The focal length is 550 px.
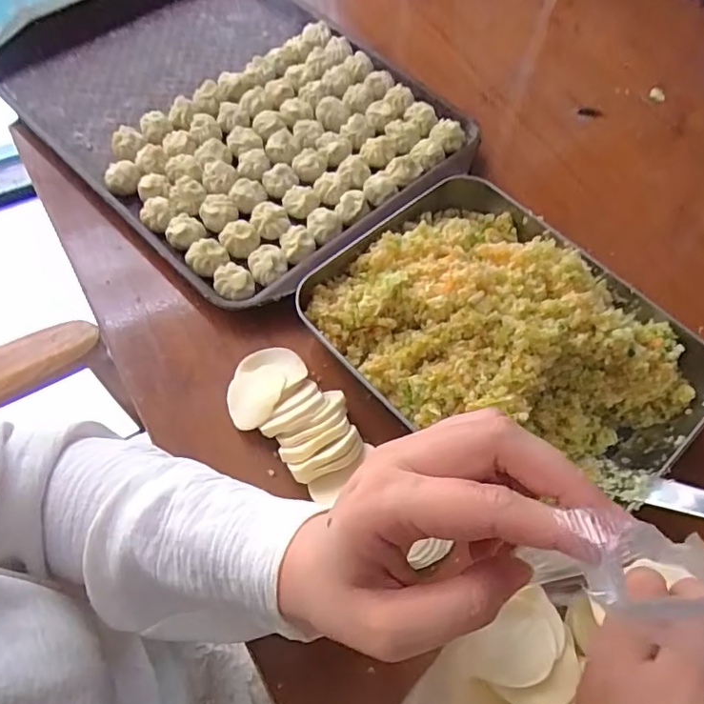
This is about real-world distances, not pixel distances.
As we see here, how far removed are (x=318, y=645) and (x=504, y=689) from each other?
0.352ft

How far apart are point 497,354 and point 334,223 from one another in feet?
0.608

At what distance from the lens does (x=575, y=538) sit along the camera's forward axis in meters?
0.172

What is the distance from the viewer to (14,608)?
10.93 inches

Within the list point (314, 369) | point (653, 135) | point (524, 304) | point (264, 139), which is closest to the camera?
point (524, 304)

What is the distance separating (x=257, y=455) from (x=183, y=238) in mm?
190

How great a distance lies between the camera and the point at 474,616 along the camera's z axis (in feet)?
0.615

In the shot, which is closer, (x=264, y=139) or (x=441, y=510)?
(x=441, y=510)

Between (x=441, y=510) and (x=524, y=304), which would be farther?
(x=524, y=304)

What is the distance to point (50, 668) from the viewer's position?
0.268 metres

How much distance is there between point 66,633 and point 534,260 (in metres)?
0.360

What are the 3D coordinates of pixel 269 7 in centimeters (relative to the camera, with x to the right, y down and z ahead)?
(-9.1, -37.7, 64.7)

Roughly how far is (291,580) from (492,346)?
7.65 inches

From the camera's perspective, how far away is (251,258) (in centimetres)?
44.2

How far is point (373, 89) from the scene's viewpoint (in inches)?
21.84

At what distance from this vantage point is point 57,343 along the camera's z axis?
0.598 metres

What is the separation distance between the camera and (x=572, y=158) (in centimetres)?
54.9

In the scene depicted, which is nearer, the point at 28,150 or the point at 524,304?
the point at 524,304

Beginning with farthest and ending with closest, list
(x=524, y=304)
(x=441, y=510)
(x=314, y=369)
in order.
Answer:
1. (x=314, y=369)
2. (x=524, y=304)
3. (x=441, y=510)

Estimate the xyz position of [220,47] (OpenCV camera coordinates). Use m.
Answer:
(-0.138, -0.317, 0.613)

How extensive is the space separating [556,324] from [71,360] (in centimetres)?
49.6

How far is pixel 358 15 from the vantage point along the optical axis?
0.743m

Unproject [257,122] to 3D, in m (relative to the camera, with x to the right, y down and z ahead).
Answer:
(-0.084, -0.203, 0.515)
